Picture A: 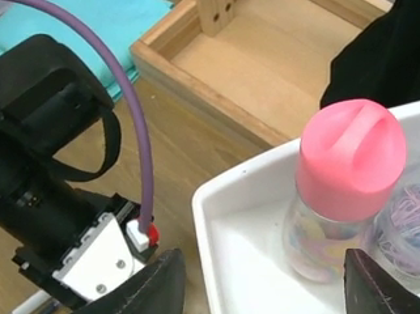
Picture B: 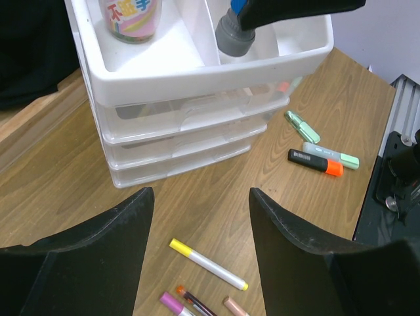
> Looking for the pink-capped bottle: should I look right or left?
Left.
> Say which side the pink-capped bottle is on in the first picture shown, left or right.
Right.
